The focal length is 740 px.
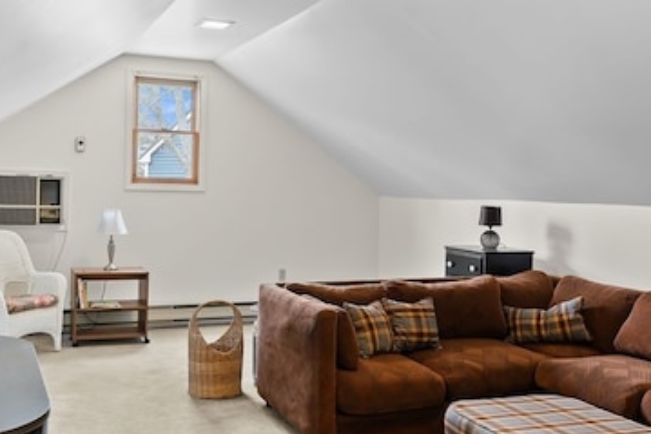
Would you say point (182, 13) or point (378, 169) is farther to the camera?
point (378, 169)

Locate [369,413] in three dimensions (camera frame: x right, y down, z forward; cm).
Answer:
(22, 103, 397)

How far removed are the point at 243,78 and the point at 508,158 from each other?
2.97m

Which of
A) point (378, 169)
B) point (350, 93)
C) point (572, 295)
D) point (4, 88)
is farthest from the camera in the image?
point (378, 169)

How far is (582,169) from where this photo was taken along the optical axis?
5.14 metres

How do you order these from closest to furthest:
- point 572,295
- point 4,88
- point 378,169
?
point 4,88, point 572,295, point 378,169

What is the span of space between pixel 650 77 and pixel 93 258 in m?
5.04

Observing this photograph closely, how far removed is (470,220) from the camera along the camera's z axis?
22.0 ft

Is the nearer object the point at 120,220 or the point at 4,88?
the point at 4,88

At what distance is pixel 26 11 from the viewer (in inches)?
102

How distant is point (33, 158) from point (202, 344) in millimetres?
2958

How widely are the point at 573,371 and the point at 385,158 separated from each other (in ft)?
10.7

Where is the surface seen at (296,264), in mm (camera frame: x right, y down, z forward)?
(-318, 502, 7928)

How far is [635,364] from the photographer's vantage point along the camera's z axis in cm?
420

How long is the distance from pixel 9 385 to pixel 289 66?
4716mm

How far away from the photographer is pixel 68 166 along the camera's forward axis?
6.84 m

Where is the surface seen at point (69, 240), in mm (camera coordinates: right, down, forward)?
(-2425, 224, 6846)

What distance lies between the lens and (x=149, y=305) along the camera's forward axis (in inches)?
282

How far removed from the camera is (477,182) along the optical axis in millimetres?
6317

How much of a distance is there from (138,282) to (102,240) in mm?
545

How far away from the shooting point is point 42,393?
1985 millimetres

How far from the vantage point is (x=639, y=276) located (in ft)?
17.0

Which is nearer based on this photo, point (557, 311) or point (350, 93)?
point (557, 311)
